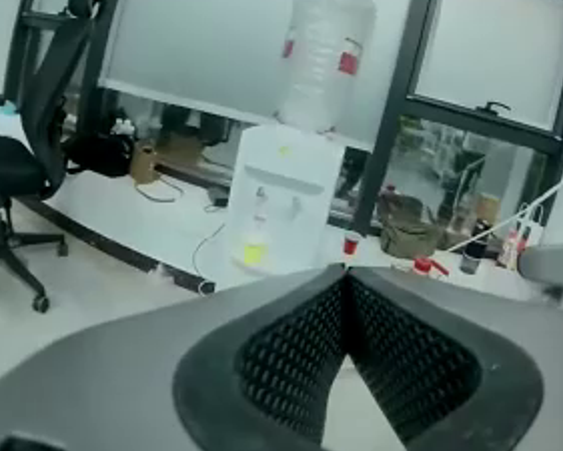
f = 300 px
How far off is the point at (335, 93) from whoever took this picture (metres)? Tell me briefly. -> Maybe 0.81 m.
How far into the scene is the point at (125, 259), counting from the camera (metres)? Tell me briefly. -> Its depth is about 1.52 m.
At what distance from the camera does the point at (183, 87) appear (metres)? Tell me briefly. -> Its depth is about 1.50 m.
